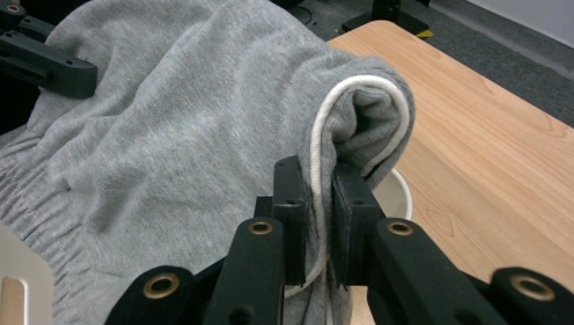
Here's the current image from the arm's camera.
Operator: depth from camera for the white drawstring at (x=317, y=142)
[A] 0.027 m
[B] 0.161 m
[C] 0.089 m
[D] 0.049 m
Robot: C
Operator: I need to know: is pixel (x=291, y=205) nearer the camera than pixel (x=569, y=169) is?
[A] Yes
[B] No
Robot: A
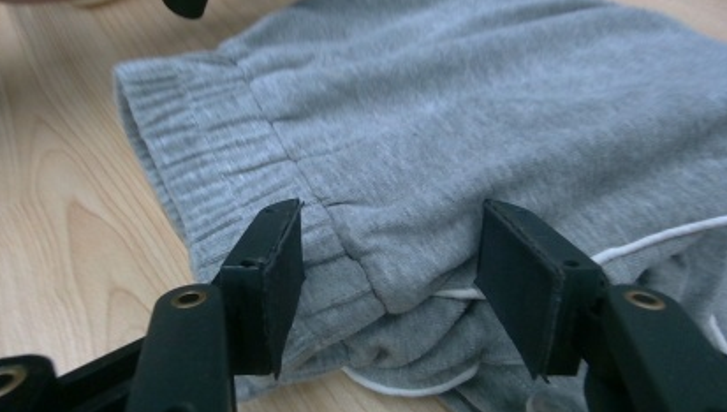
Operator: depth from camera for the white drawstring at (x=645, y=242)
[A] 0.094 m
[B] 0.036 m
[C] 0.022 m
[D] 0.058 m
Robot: A
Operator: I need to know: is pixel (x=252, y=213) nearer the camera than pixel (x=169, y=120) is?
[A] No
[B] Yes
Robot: B
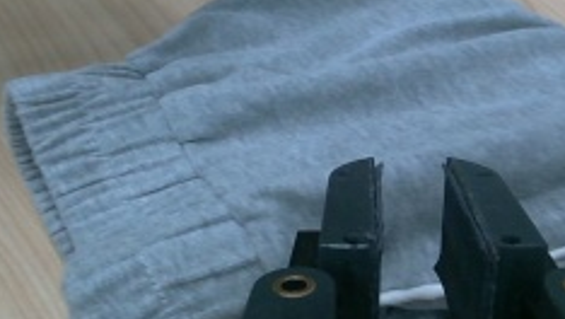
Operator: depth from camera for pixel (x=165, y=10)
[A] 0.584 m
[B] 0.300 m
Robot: B
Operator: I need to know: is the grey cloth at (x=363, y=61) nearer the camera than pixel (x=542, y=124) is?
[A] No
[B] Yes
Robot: A
